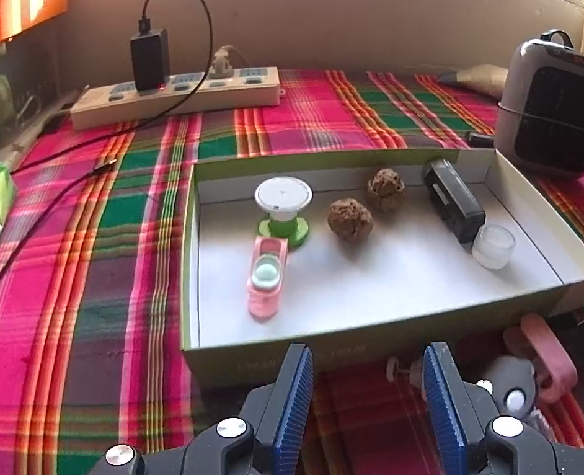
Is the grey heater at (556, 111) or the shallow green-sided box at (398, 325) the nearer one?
shallow green-sided box
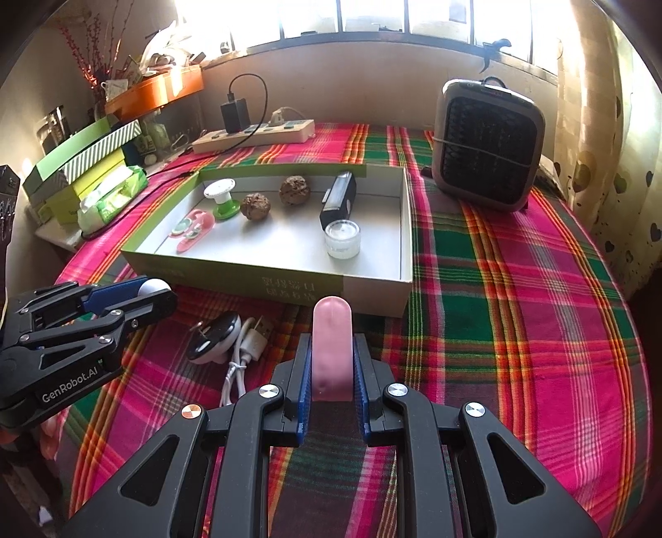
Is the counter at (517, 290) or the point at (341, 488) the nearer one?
point at (341, 488)
